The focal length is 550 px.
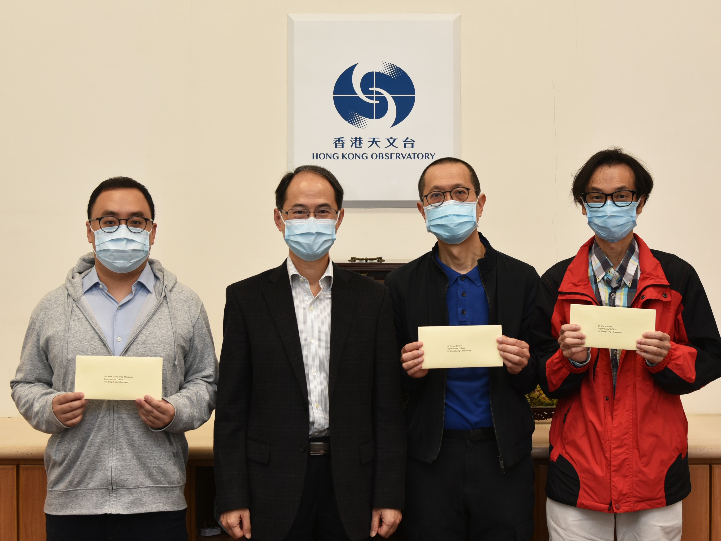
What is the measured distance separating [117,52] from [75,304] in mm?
2182

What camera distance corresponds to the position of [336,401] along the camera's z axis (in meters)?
1.81

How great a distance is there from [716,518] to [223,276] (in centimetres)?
289

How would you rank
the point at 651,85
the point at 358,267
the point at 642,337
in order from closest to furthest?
the point at 642,337 < the point at 358,267 < the point at 651,85

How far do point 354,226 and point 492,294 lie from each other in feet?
5.11

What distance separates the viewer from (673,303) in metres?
1.87

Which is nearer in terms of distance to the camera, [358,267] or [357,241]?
[358,267]

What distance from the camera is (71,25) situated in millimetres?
3450

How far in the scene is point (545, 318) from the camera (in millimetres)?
1996

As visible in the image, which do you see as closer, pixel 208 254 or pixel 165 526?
pixel 165 526

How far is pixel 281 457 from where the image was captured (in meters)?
1.78

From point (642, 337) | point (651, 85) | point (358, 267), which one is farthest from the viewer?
point (651, 85)

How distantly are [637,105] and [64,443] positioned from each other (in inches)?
139

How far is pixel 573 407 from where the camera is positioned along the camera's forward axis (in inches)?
75.7

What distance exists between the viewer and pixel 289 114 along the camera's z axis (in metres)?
3.40

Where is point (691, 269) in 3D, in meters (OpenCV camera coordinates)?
(1.16, 0.00, 1.89)

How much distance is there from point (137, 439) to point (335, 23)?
8.72 feet

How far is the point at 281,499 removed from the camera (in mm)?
1763

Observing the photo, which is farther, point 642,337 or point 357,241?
point 357,241

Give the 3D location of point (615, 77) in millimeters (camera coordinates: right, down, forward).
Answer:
(1600, -1214, 3389)

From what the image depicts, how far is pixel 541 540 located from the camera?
2.52 meters

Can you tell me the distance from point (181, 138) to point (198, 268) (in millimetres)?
818

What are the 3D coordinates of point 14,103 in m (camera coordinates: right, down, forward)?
(-2.16, -1.04, 3.47)
